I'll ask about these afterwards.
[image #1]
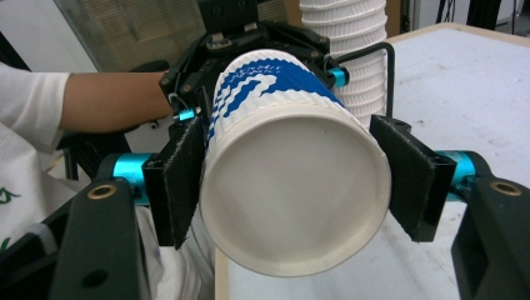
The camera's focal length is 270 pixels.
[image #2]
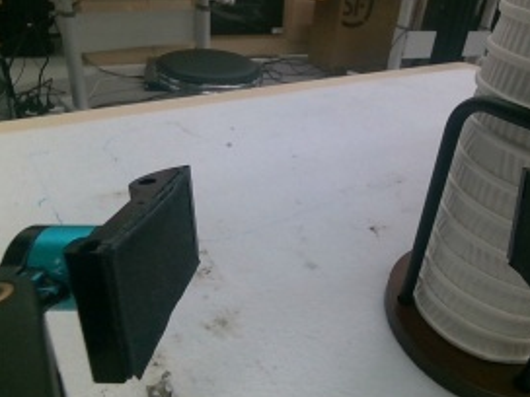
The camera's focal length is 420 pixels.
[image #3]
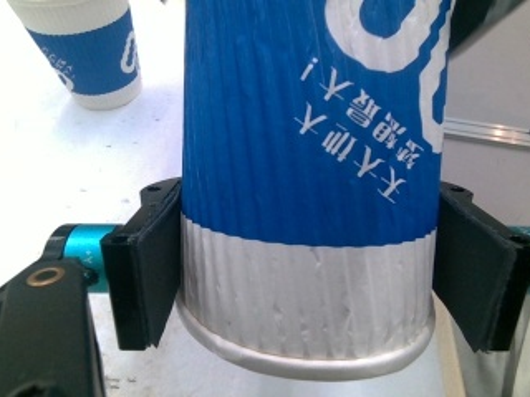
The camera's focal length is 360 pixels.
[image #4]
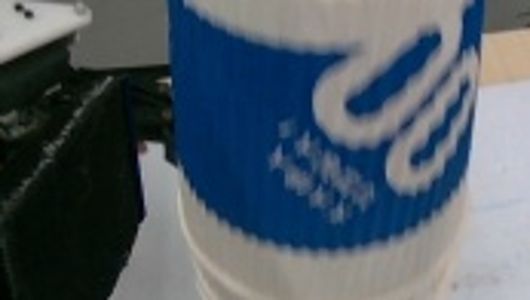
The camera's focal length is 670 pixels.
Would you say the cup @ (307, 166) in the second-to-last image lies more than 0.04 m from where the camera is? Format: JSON {"result": true}
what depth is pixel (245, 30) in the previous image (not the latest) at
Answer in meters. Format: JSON {"result_m": 0.069}
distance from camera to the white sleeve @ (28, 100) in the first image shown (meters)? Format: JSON {"result_m": 0.343}
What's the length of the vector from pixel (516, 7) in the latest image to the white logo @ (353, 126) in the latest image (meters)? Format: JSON {"result_m": 1.772}
